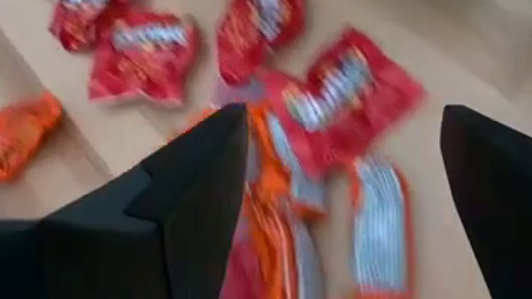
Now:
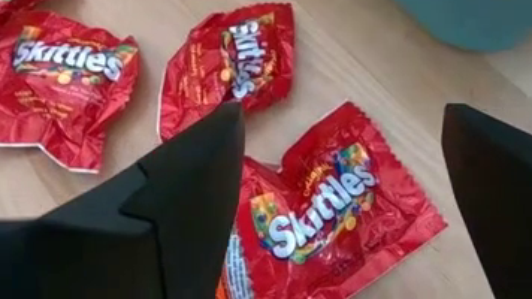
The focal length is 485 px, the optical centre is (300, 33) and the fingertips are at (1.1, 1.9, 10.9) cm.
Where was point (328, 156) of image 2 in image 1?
[338, 62]
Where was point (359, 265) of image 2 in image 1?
[367, 128]
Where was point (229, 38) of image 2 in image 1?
out of view
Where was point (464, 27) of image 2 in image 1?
out of view
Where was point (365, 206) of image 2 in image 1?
[368, 91]
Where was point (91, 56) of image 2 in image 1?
[164, 31]
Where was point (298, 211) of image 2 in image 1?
[320, 101]
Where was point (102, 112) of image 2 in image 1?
[178, 65]
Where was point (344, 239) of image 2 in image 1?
[355, 114]
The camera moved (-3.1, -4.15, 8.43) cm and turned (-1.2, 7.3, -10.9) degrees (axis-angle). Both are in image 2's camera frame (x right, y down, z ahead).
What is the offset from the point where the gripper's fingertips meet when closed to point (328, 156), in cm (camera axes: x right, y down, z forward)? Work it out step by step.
In image 1: (338, 62)
Lens distortion: small
Without the rotation = (338, 62) rotated by (1.2, -7.3, 10.9) degrees = (271, 53)
Parallax in y = 53 − 156 = -103 px
Pixels from centre = 53 − 33 = 20 px
Depth = (focal length × move down − pixels from centre × move ahead) / parallax = (485 × (-4.15) − 20 × 8.43) / (-103) = (-2012.75 − 168.6) / (-103) = -2181.35 / (-103) = 21.2 cm
Right of the camera = (x − centre x) × depth / focal length = (328 − 300) × 21.2 / 485 = 1.2 cm
Down from the camera = (y − centre y) × depth / focal length = (156 − 33) × 21.2 / 485 = 5.4 cm
Offset = (right, down, depth) − fingertips = (1.2, 5.4, 21.2) − (1.1, 1.9, 10.9) = (0.1, 3.5, 10.3) cm
Is that point where the fingertips would close? no
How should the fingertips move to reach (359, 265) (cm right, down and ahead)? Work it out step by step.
In image 1: (367, 128)
Lens distortion: small
Without the rotation = (367, 128) rotated by (1.2, -7.3, 10.9) degrees = (287, 122)
Parallax in y = 122 − 265 = -143 px
Pixels from centre = 122 − 33 = 89 px
Depth = (focal length × move down − pixels from centre × move ahead) / parallax = (485 × (-4.15) − 89 × 8.43) / (-143) = (-2012.75 − 750.27) / (-143) = -2763.02 / (-143) = 19.3 cm
Right of the camera = (x − centre x) × depth / focal length = (359 − 300) × 19.3 / 485 = 2.3 cm
Down from the camera = (y − centre y) × depth / focal length = (265 − 33) × 19.3 / 485 = 9.2 cm
Offset = (right, down, depth) − fingertips = (2.3, 9.2, 19.3) − (1.1, 1.9, 10.9) = (1.2, 7.3, 8.4) cm
Is that point where the fingertips would close? no
